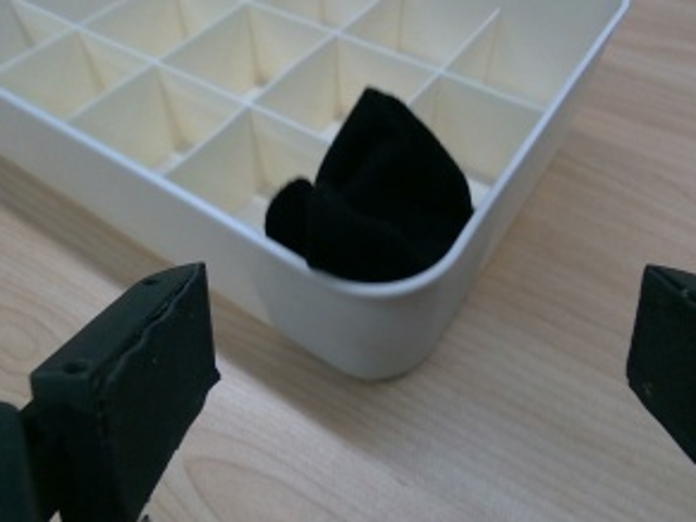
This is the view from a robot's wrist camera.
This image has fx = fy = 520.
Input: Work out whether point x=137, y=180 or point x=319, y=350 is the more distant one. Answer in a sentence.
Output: Point x=319, y=350 is the more distant one.
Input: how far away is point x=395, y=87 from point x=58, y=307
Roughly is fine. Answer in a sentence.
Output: My estimate is 7 inches.
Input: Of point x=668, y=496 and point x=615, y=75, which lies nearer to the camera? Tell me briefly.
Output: Closer: point x=668, y=496
